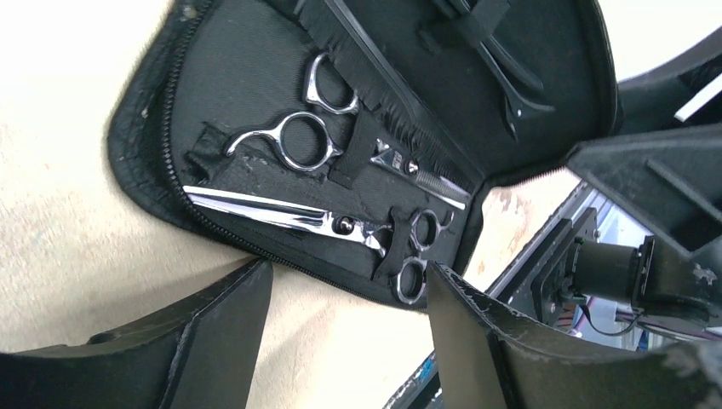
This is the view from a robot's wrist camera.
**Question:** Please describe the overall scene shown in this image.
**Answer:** An open black zippered case containing shiny metal scissors and a black comb rests on a pale, speckled surface. Dark gripper fingers extend into view along the lower edge of the image. Other dark equipment is visible on the right side, beyond the edge of the surface.

**Question:** Ranking the tabletop located at 68,221 and the spot at 644,266 by distance from the camera, which comes out farther?
**Answer:** The spot at 644,266

**Question:** For the spot at 282,24 and the spot at 133,273, how much farther from the camera is the first?
**Answer:** ~2.2 cm

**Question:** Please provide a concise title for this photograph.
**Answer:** Hairdressing Scissors in a Black Zippered Case

**Question:** From this vantage point, how far off is the spot at 408,353?
**Answer:** ~23.4 cm

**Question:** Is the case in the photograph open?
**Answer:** Yes, it is open.

